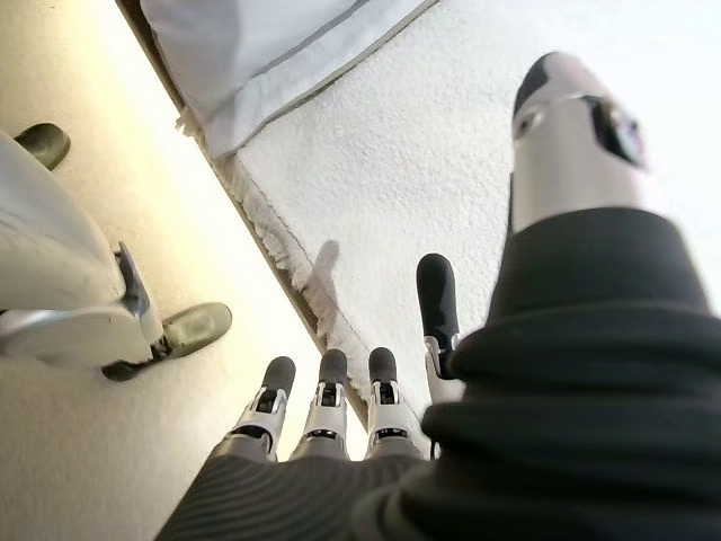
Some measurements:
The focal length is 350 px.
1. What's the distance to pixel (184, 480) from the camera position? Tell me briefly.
Maybe 0.563 m.
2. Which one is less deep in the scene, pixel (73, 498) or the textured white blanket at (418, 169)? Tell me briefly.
The textured white blanket at (418, 169) sits closer.
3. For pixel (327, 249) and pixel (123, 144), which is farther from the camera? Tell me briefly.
Probably pixel (123, 144).
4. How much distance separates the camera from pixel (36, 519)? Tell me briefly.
It's roughly 0.501 m from the lens.
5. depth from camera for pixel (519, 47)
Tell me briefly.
Pixel (519, 47) sits about 0.318 m away.
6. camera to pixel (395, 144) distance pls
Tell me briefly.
Somewhere near 0.370 m.
